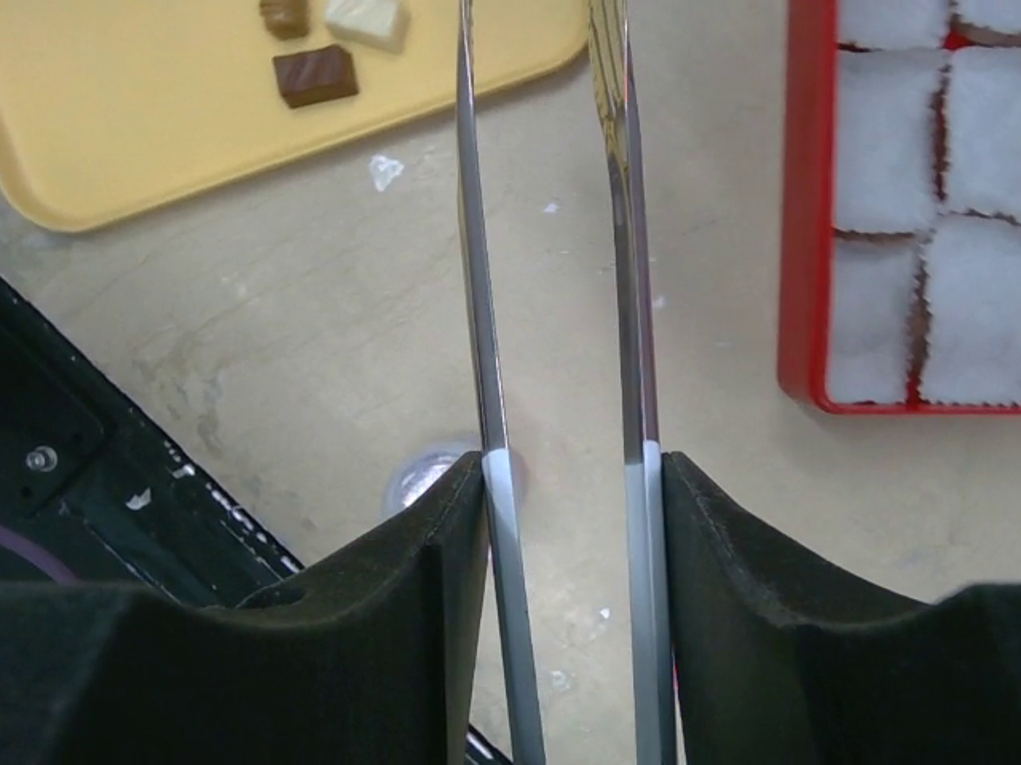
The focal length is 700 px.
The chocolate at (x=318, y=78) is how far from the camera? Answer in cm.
It's 32.5 cm away.
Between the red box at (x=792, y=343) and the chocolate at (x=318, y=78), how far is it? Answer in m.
Approximately 0.255 m.
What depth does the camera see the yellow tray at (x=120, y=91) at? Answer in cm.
Depth: 33.9 cm.
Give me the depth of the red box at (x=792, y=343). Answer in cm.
Estimated at 32.1 cm.
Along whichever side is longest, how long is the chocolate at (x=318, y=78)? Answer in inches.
My estimate is 1.4 in.
